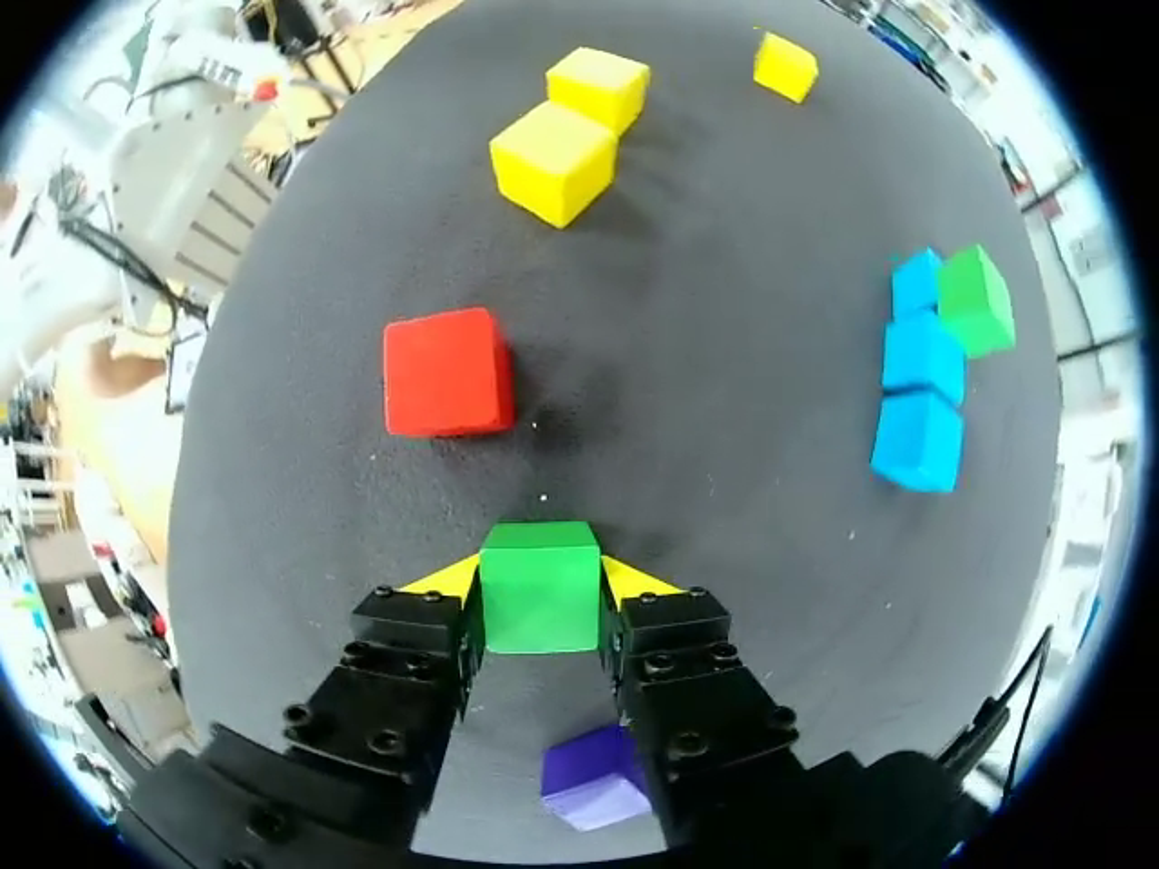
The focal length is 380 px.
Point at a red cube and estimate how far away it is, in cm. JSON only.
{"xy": [448, 372], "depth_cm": 9.0}
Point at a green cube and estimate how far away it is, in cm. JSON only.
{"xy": [540, 614], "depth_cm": 8.5}
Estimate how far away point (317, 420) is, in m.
0.124
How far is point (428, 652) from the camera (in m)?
0.061
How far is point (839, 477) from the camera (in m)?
0.112
